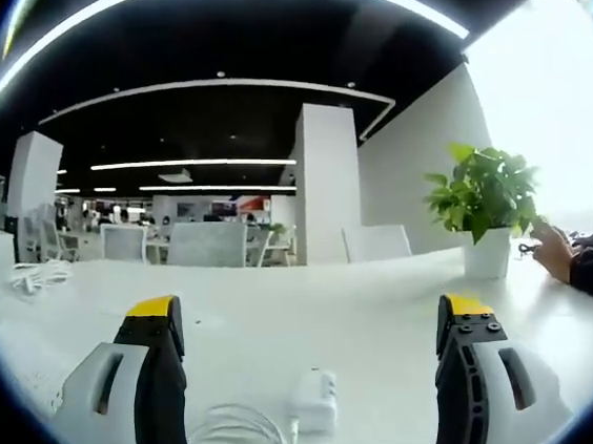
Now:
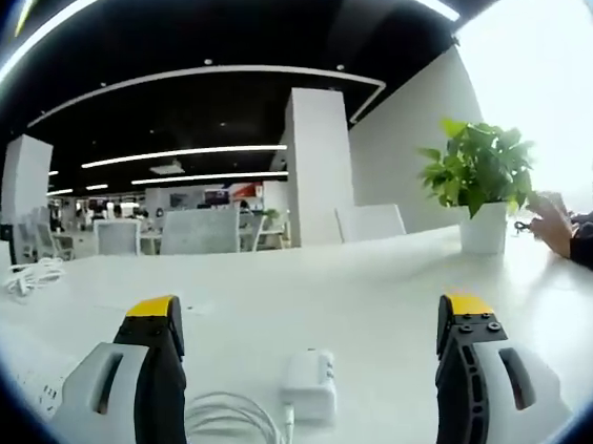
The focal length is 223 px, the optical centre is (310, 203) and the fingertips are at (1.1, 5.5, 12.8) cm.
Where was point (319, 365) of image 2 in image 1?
[322, 384]
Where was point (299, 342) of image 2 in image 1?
[302, 360]
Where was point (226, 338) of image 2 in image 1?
[233, 353]
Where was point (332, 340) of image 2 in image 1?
[336, 361]
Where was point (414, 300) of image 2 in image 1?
[418, 323]
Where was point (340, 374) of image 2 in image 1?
[342, 392]
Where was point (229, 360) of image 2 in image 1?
[236, 374]
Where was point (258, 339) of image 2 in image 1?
[263, 356]
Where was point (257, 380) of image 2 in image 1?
[261, 394]
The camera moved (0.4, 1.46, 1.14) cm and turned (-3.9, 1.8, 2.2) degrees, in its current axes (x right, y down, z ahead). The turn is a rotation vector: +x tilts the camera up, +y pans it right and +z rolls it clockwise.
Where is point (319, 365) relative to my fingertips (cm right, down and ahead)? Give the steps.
In image 1: (322, 384)
Lens distortion: too large to triangulate
Depth ≈ 11.6 cm
Right of the camera ≈ 0.6 cm
Down from the camera ≈ 10.6 cm
Offset = (right, down, depth) − fingertips = (0.6, 10.6, 11.6) − (1.1, 5.5, 12.8) = (-0.5, 5.1, -1.2) cm
Between the fingers? no
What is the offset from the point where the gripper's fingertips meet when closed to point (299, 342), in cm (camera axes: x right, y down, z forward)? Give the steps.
In image 1: (302, 360)
Lens distortion: too large to triangulate
Depth ≈ 20.5 cm
Right of the camera ≈ -1.2 cm
Down from the camera ≈ 15.0 cm
Offset = (right, down, depth) − fingertips = (-1.2, 15.0, 20.5) − (1.1, 5.5, 12.8) = (-2.3, 9.5, 7.7) cm
Between the fingers? no
